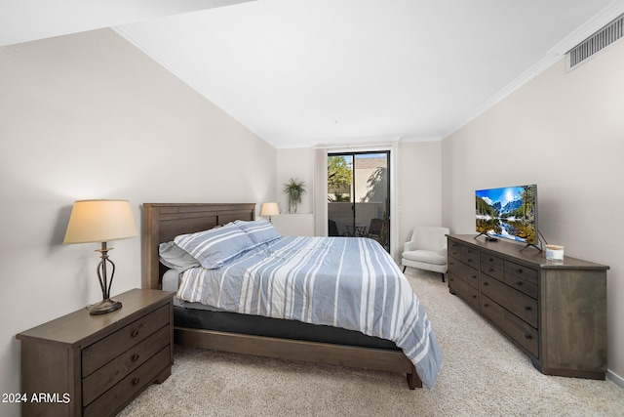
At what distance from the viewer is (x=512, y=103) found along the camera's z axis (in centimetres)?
265

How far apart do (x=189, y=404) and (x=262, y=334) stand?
1.92 ft

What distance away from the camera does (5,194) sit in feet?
3.84

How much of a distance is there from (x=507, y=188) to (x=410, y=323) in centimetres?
193

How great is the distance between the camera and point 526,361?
1.86 meters

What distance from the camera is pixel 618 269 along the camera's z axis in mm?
1625

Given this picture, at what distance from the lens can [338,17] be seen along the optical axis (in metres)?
1.67

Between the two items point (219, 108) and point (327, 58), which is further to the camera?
point (219, 108)

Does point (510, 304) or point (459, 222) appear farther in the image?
point (459, 222)

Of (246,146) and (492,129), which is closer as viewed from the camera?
(492,129)

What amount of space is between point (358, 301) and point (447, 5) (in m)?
2.14

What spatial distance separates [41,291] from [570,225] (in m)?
3.87

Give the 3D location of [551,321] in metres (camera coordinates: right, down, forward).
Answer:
(1.78, 0.84, 1.69)

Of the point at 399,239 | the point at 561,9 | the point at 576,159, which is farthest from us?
the point at 399,239

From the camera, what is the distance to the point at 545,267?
1.70 meters

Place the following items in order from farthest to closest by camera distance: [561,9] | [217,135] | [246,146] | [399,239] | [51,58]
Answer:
[399,239], [246,146], [217,135], [561,9], [51,58]

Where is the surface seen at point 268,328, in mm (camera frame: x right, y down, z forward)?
(-337, 931, 1763)

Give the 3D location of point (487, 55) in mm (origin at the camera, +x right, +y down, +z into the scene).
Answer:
(1646, -1431, 2123)

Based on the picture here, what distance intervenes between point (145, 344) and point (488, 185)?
404cm

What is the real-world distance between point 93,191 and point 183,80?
1.50m

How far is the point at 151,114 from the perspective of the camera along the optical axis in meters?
2.04

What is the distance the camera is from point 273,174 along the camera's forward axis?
5082mm

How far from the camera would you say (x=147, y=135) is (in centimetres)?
200
